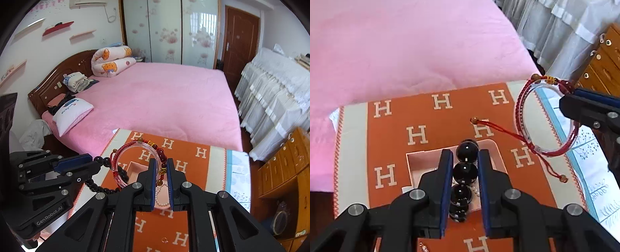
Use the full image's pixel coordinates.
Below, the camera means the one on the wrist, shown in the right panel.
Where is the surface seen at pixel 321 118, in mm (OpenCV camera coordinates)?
(-485, -9, 569)

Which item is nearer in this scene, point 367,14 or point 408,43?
point 408,43

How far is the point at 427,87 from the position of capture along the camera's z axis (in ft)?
2.246

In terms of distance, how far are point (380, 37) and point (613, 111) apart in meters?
0.939

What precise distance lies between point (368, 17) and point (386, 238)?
1143 millimetres

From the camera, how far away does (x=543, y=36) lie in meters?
1.392

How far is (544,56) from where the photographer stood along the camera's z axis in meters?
1.433

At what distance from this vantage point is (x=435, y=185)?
92 mm

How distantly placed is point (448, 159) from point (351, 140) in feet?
1.297

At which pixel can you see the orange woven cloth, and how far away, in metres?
[437, 249], 0.328 metres

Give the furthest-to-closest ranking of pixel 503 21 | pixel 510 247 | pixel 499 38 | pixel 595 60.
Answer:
pixel 595 60, pixel 503 21, pixel 499 38, pixel 510 247

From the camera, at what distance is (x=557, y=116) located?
0.517 meters

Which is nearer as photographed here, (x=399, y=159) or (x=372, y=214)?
(x=372, y=214)

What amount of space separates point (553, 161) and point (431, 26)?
79.9 cm

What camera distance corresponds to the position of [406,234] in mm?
62

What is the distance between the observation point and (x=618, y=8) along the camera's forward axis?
2.750 feet

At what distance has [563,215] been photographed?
0.071 meters

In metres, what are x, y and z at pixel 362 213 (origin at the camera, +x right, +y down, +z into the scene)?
(-0.040, 0.036, 0.068)
